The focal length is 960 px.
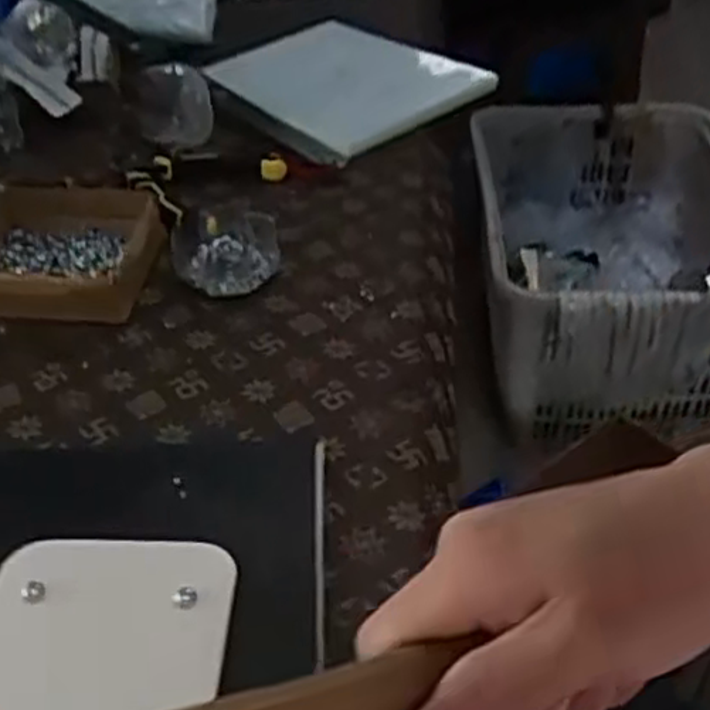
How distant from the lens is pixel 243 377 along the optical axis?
615 millimetres

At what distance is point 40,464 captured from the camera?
0.556 metres

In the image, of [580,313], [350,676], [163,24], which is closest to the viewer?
[350,676]

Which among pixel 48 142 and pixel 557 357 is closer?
pixel 48 142

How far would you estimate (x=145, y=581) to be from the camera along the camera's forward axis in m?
0.466

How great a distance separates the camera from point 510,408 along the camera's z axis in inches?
60.67

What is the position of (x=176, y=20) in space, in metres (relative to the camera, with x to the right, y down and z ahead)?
(-0.206, -0.385, 1.101)

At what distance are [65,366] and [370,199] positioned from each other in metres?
0.308

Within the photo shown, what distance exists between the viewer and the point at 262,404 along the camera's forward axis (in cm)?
59.3

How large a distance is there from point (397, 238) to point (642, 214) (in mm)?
1292

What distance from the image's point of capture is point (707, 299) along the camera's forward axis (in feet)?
4.646

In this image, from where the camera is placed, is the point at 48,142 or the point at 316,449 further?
the point at 48,142

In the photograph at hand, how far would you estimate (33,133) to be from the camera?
860 millimetres

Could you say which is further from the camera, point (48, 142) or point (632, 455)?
point (632, 455)

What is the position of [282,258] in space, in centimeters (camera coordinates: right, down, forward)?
(-5.6, -7.4, 74.0)

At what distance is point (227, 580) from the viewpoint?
1.550ft

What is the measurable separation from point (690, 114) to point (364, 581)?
70.13 inches

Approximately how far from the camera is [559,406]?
1.550 meters

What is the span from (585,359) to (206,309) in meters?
0.918

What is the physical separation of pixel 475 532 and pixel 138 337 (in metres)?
0.402

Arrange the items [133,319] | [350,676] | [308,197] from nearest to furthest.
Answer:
[350,676] < [133,319] < [308,197]

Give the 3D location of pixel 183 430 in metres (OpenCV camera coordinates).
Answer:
(-0.103, 0.045, 0.572)

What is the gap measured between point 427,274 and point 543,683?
48.0 centimetres
